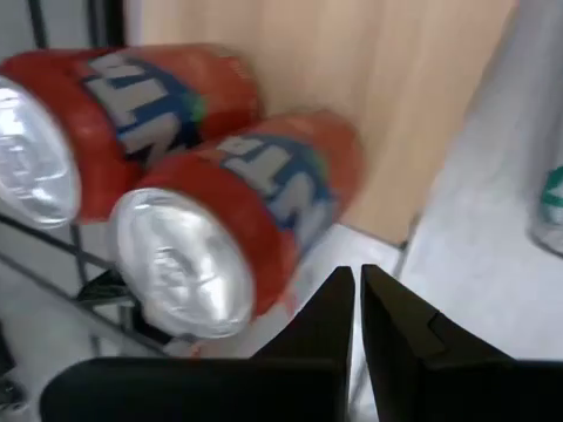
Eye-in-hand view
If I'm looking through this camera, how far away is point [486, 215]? Estimated at 240 millimetres.
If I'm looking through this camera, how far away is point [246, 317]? Estimated at 133 millimetres.
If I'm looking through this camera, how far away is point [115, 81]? Estimated at 150 millimetres.
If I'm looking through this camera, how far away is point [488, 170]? Estimated at 229 millimetres.
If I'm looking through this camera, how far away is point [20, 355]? Estimated at 2559 millimetres.
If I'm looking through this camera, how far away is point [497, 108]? Estimated at 213 millimetres.
